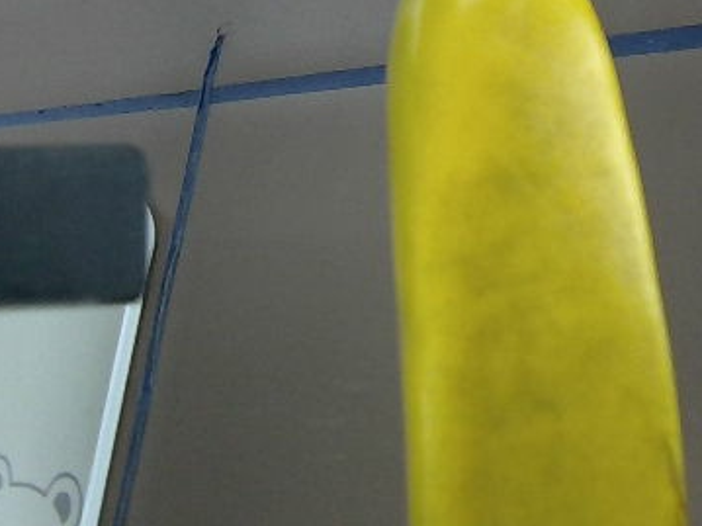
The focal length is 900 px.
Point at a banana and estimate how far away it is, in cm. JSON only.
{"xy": [542, 407], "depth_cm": 10.5}
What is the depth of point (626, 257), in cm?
11.2
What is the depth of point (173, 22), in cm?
54.7
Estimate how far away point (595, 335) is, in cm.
10.8
